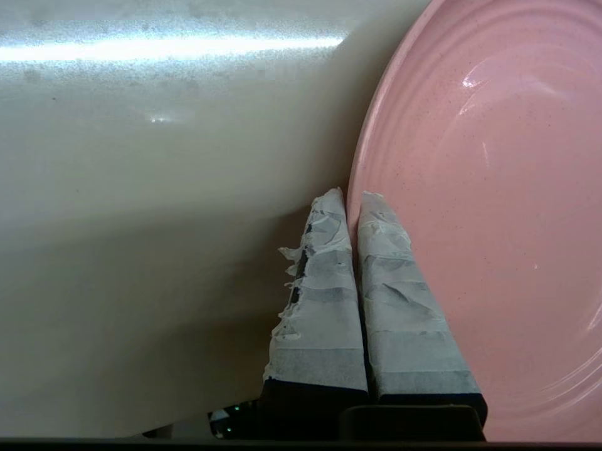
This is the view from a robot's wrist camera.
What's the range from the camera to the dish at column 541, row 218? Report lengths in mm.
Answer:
That's 172 mm.
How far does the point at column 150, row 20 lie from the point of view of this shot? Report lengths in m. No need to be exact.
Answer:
Looks like 0.13 m.
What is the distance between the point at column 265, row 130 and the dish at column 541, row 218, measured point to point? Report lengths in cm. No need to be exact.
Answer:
Straight line: 12 cm.
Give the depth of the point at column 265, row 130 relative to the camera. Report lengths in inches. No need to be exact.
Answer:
The point at column 265, row 130 sits about 6 in away.
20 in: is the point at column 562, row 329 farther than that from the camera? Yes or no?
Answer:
no
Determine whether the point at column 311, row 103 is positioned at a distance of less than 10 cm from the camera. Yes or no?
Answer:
no
